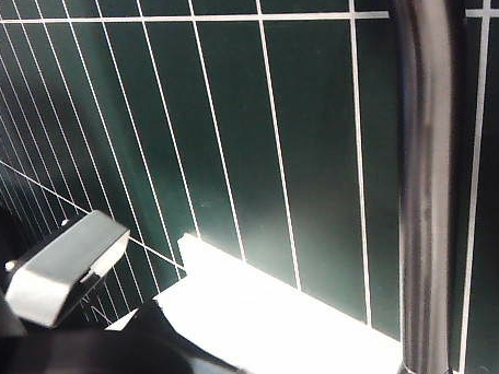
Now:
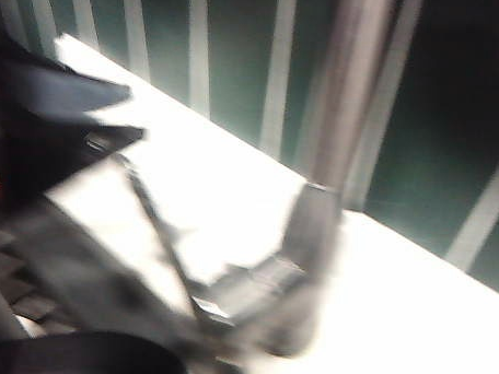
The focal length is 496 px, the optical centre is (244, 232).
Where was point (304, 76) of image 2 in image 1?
[392, 257]
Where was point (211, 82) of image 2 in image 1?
[309, 265]
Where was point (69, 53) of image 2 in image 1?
[189, 249]
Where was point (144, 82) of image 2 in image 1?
[250, 266]
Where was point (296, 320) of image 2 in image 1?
out of view
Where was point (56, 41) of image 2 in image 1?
[179, 240]
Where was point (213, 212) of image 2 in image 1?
out of view
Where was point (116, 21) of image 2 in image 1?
[224, 220]
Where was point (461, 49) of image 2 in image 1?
out of view
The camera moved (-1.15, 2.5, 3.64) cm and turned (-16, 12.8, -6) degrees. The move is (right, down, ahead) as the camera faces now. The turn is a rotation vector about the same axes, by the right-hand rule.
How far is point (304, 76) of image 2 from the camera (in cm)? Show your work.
In image 1: (392, 257)
Lens distortion: small
With the camera's turn undone = (392, 257) rotated by (16, -12.8, 6) degrees = (282, 127)
Disparity in y = 127 − 76 = 51 px
Pixels from centre = 127 − 232 = -105 px
Depth = (focal length × move down − pixels from centre × move ahead) ÷ disparity = (496 × 2.5 − (-105) × 3.64) ÷ 51 = (1240 − (-382.2)) ÷ 51 = 1622.2 ÷ 51 = 31.8 cm
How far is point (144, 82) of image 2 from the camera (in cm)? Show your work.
In image 1: (250, 266)
Lens distortion: small
With the camera's turn undone = (250, 266) rotated by (16, -12.8, 6) degrees = (140, 119)
Disparity in y = 119 − 82 = 37 px
Pixels from centre = 119 − 232 = -113 px
Depth = (focal length × move down − pixels from centre × move ahead) ÷ disparity = (496 × 2.5 − (-113) × 3.64) ÷ 37 = (1240 − (-411.32)) ÷ 37 = 1651.32 ÷ 37 = 44.6 cm
